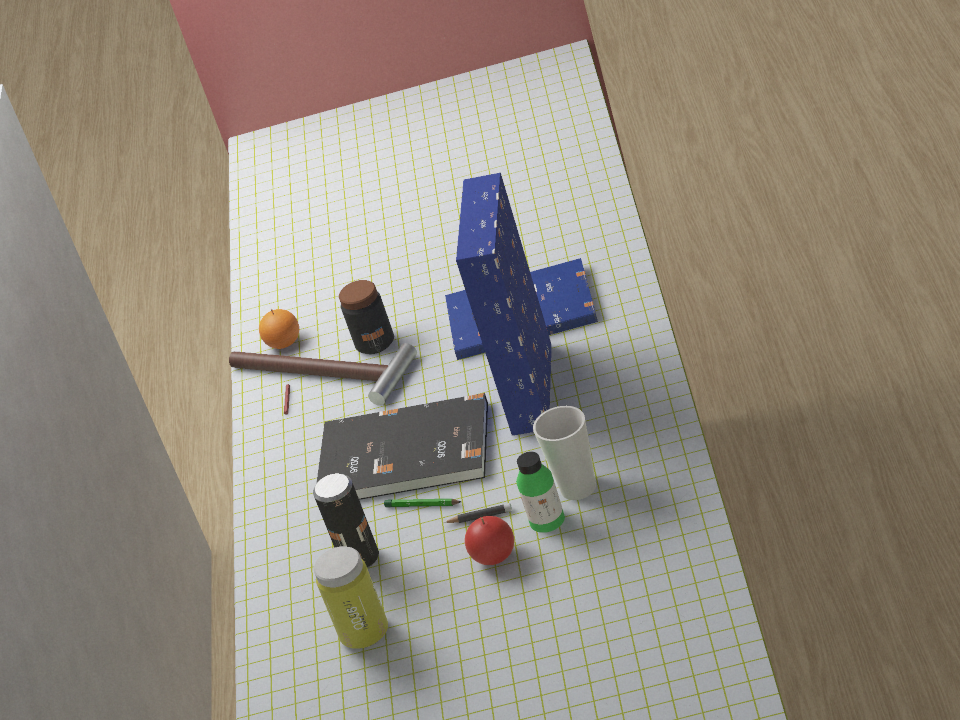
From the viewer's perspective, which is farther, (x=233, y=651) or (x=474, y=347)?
(x=233, y=651)

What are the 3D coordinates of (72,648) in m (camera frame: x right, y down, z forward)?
(-0.618, 0.438, 3.319)

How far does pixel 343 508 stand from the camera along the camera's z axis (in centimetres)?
281.9

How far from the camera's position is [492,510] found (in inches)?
114.20

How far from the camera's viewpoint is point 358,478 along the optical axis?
118.48 inches

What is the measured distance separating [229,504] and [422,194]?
4.023 feet

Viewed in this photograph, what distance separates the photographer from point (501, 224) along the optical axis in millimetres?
2922

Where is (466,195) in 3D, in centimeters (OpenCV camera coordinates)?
(-1.8, -22.3, 296.2)

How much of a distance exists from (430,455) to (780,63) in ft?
8.680

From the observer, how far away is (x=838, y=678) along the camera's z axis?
12.375ft

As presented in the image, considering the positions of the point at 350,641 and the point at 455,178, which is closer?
the point at 350,641

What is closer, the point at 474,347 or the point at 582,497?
the point at 582,497

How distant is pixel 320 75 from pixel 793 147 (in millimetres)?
1607

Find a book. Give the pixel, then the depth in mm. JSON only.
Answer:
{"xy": [408, 446], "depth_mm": 3037}

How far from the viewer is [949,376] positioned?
14.150 ft

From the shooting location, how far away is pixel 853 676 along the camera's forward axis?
3.767m

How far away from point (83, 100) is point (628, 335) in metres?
3.365

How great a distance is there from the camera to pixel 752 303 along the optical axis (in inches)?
183.27

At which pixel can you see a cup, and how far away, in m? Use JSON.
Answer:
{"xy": [567, 450], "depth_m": 2.827}
